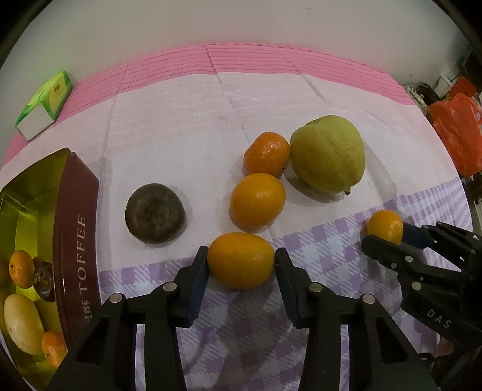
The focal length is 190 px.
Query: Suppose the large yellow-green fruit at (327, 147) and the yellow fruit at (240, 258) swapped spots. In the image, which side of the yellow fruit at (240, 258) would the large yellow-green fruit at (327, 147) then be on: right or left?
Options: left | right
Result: left
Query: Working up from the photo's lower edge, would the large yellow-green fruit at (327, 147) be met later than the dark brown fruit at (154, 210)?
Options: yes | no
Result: yes
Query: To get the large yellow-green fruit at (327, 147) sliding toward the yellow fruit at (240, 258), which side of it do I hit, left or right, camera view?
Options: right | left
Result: right
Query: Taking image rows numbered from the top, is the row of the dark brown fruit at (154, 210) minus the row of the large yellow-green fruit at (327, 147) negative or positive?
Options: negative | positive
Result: positive
